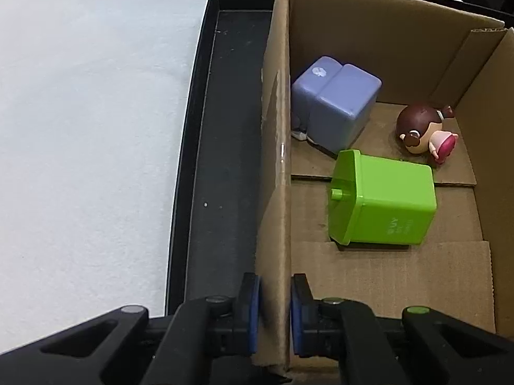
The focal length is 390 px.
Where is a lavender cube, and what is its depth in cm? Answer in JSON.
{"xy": [335, 108], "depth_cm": 21.5}
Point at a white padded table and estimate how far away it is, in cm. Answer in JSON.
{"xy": [45, 103], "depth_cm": 27.4}
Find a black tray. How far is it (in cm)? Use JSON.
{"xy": [223, 166], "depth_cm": 25.3}
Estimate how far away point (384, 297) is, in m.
0.201
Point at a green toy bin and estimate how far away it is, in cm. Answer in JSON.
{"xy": [380, 205], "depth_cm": 19.0}
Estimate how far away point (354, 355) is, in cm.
7.2
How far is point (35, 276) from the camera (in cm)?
21.2
